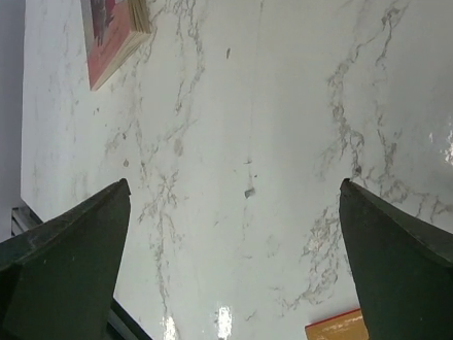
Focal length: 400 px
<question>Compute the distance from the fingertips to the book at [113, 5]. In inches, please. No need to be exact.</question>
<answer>Approximately 11 inches.</answer>
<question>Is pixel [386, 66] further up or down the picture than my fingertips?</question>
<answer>Up.</answer>
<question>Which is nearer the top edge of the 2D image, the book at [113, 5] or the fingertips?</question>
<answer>The book at [113, 5].</answer>
